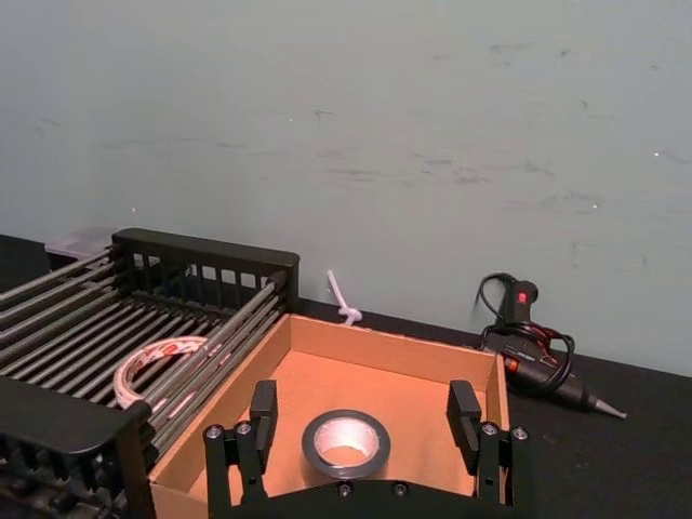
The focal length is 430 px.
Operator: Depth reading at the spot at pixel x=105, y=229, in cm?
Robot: Approximately 58.3 cm.
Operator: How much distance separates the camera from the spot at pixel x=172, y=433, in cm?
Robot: Approximately 26.2 cm.
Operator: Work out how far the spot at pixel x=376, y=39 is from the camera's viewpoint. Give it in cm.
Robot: Approximately 40.5 cm.
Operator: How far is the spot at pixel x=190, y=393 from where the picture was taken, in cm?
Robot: Approximately 27.8 cm.
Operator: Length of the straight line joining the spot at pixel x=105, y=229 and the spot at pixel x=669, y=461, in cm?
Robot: Approximately 66.3 cm.
